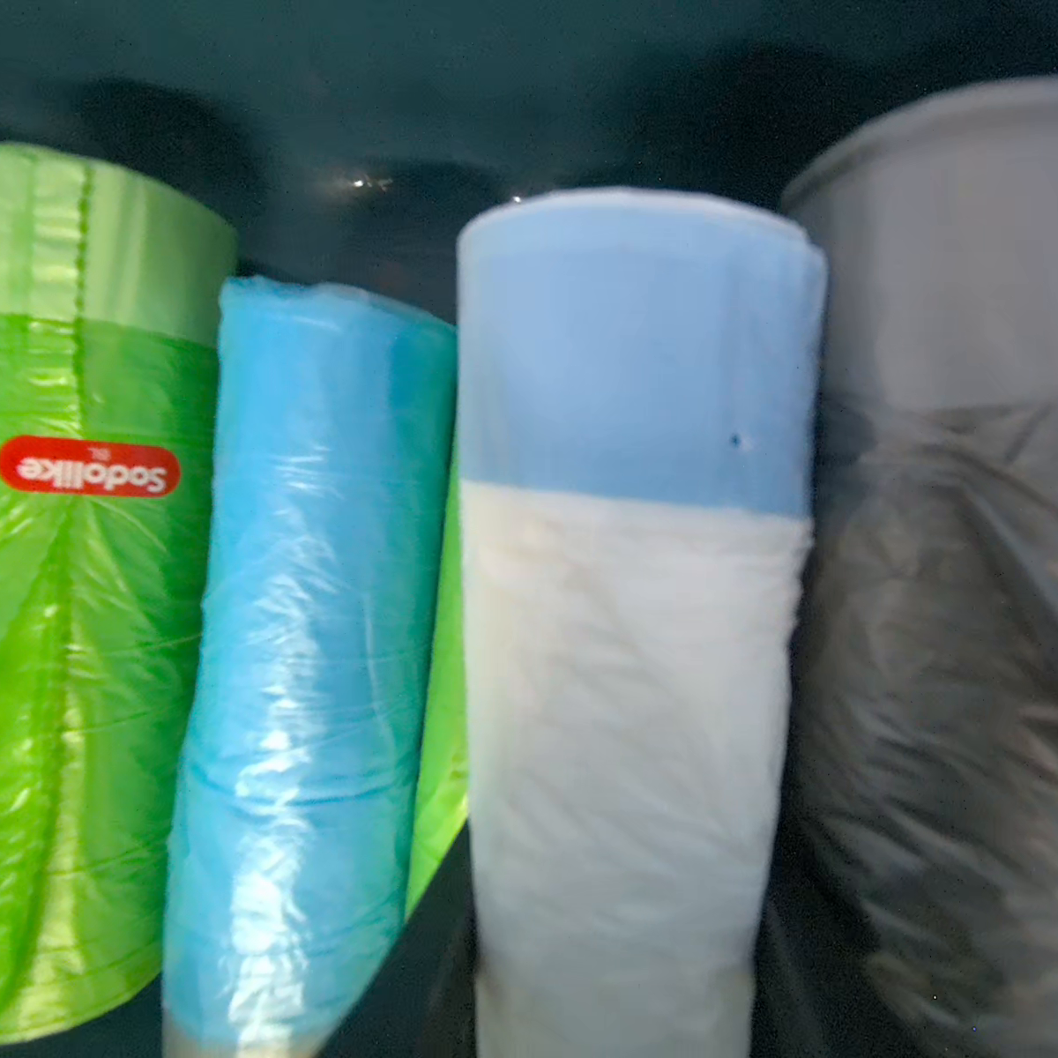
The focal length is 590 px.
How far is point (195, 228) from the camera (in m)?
0.113
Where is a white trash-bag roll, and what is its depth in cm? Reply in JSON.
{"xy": [641, 302], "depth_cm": 5.8}
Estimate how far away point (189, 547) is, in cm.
11.4
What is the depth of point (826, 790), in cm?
7.1
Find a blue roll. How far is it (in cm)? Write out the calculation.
Position in the image: (294, 809)
Opposite edges: (201, 665), (425, 686)
Span in the image = √((425 - 201)² + (686 - 665)²) = 225 px
Real span ≈ 3.9 cm
Depth = focal length × real span / span in the image = 590 × 3.9 / 225 = 10.2 cm
